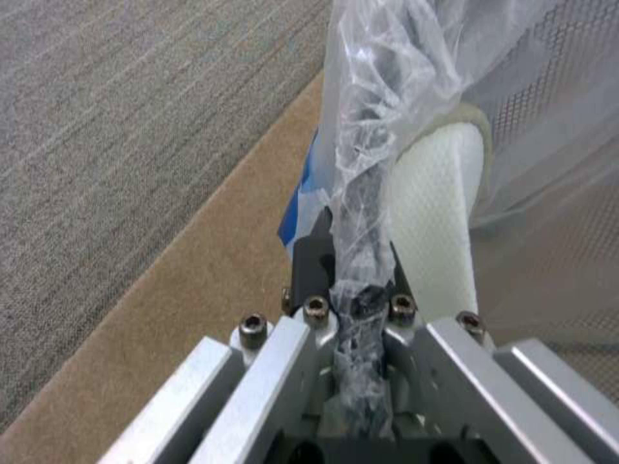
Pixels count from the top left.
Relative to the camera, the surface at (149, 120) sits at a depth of 21 in.
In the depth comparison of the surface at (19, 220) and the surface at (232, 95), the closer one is the surface at (19, 220).
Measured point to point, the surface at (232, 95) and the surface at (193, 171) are 6 in apart.
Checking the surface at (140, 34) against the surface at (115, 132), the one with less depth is the surface at (115, 132).
